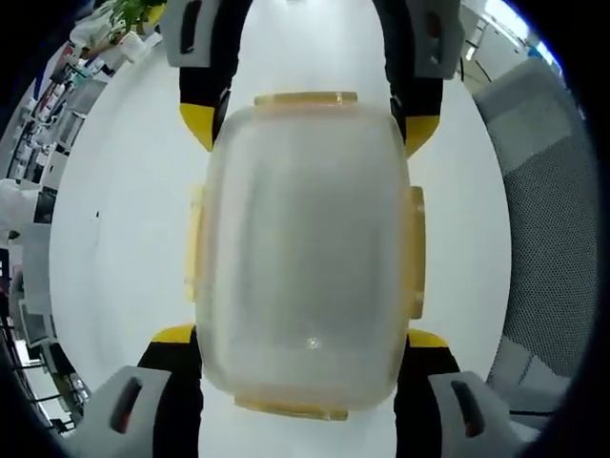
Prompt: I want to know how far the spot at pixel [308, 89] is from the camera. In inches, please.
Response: 7.2 inches

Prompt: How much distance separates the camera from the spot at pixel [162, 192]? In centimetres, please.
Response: 18.8 centimetres

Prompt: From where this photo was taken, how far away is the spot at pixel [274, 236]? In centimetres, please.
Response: 11.8 centimetres

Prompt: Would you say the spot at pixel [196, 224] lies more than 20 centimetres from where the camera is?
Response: No

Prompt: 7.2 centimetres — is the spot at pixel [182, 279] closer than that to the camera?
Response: No

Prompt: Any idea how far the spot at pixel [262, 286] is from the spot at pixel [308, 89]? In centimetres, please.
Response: 20.7 centimetres

